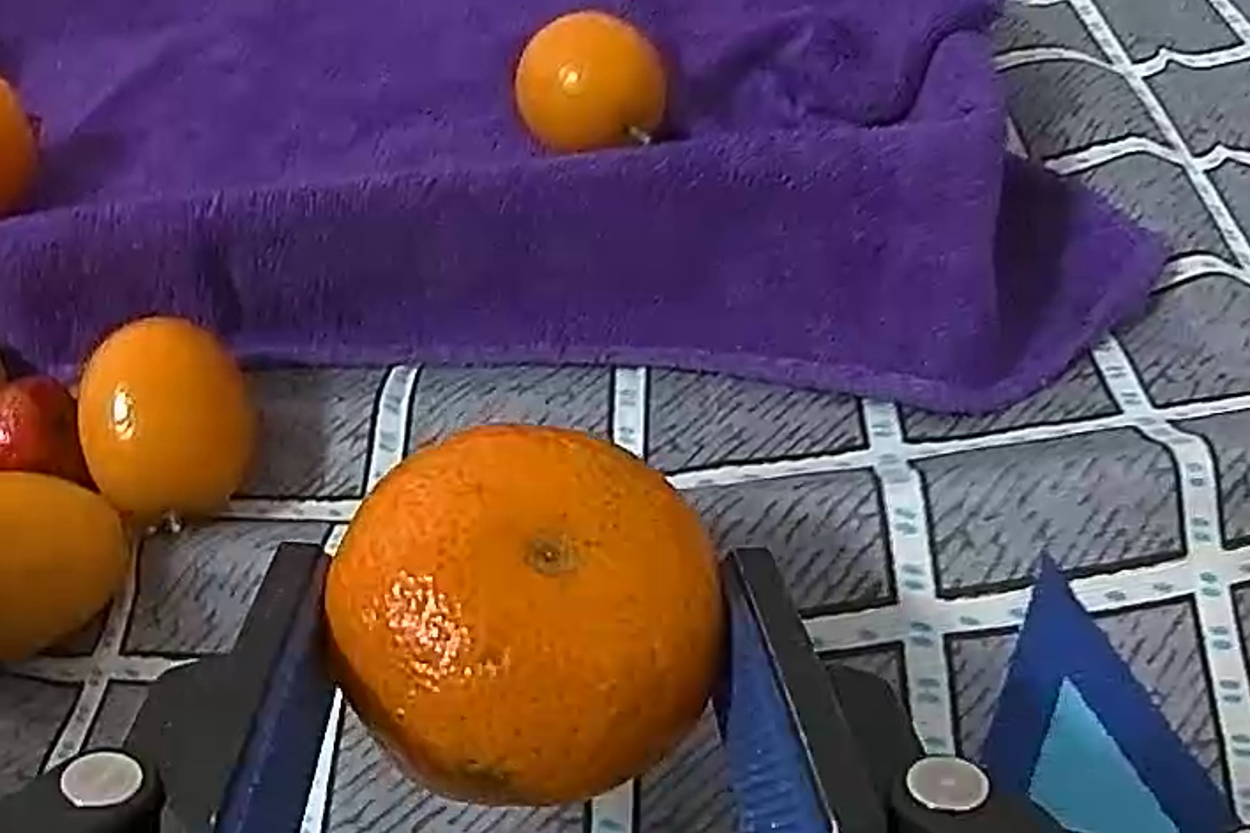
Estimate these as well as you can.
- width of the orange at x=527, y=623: 1.6 inches
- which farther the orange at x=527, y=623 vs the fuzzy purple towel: The fuzzy purple towel
